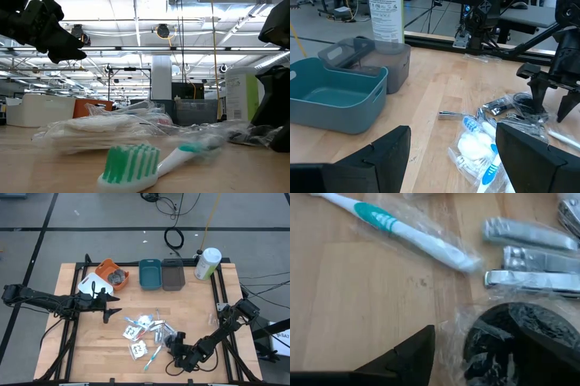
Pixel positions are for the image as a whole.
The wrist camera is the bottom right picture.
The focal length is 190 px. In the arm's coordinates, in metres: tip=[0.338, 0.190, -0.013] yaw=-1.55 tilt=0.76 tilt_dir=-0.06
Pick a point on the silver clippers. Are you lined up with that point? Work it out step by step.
Silver clippers: pixel (540, 267)
Where the gripper would land if it went straight down: (473, 332)
Offset right in the picture ≈ 0.042 m
Offset up in the picture ≈ 0.039 m
Picture right, in the arm's axes = (cos(yaw), sin(yaw)) = (cos(-1.55), sin(-1.55)) = (0.021, -1.000)
Picture up, in the arm's axes = (-sin(yaw), cos(yaw)) = (1.000, 0.021)
Move = offset right × picture right + offset up × picture up = 0.042 × (0.021, -1.000) + 0.039 × (1.000, 0.021) = (0.040, -0.041) m
New position = tip + move = (0.338, 0.190) + (0.040, -0.041) = (0.378, 0.149) m
Length of the move = √(0.040² + (-0.041)²) = 0.057 m
Lined up (within 0.02 m)? 0.057 ≥ 0.02, so no
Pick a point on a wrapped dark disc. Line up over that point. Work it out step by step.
Wrapped dark disc: pixel (494, 348)
Where the gripper would land if it went straight down: (473, 332)
Offset right in the picture ≈ 0.007 m
Offset up in the picture ≈ -0.011 m
Picture right, in the arm's axes = (cos(yaw), sin(yaw)) = (cos(-1.55), sin(-1.55)) = (0.021, -1.000)
Picture up, in the arm's axes = (-sin(yaw), cos(yaw)) = (1.000, 0.021)
Move = offset right × picture right + offset up × picture up = 0.007 × (0.021, -1.000) + (-0.011) × (1.000, 0.021) = (-0.011, -0.007) m
New position = tip + move = (0.338, 0.190) + (-0.011, -0.007) = (0.327, 0.183) m
Length of the move = √((-0.011)² + (-0.007)²) = 0.013 m
Lined up before moving (within 0.02 m)? 0.013 < 0.02, so yes
